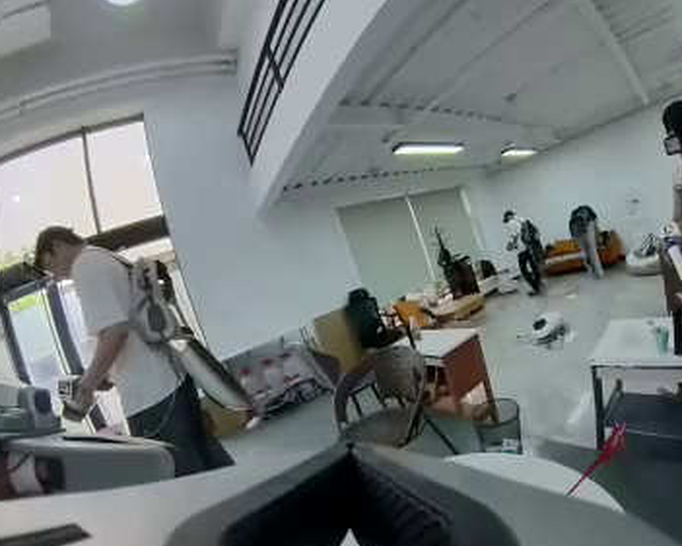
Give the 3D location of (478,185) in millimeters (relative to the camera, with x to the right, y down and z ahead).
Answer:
(2855, -1873, 5704)

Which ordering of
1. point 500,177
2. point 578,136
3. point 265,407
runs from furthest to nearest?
1. point 500,177
2. point 578,136
3. point 265,407

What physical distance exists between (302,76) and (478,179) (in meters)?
4.86

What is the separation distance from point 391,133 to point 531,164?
3.33 metres

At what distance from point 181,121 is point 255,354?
3366 mm

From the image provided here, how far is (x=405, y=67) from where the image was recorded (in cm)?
216.7

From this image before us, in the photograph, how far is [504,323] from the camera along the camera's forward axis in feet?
12.13

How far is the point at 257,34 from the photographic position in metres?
2.95

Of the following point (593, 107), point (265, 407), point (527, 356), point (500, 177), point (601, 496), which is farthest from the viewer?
point (500, 177)

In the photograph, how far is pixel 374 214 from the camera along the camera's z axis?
4.91 meters

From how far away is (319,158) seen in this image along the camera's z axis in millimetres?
3518

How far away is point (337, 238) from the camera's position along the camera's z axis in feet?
14.52

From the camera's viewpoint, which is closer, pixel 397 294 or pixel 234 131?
pixel 234 131

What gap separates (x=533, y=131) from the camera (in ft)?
13.40

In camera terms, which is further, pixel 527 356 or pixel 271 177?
pixel 271 177

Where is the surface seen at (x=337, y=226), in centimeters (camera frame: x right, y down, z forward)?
(-6.2, -71.1, 445.8)

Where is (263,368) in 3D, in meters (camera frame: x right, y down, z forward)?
(-0.912, 1.093, 3.254)

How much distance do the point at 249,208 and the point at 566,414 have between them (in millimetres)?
4109

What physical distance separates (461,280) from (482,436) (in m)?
4.03

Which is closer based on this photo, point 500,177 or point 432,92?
point 432,92

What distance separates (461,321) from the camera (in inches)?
171.07

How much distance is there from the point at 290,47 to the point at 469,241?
4.68m

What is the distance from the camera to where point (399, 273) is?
4932 mm
